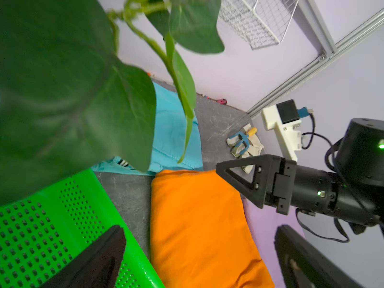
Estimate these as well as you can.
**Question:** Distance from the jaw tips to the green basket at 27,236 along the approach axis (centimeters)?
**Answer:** 6.9 centimeters

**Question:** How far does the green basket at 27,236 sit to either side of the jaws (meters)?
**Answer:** 0.215 meters left

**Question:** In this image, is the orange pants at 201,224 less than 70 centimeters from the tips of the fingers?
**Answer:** yes

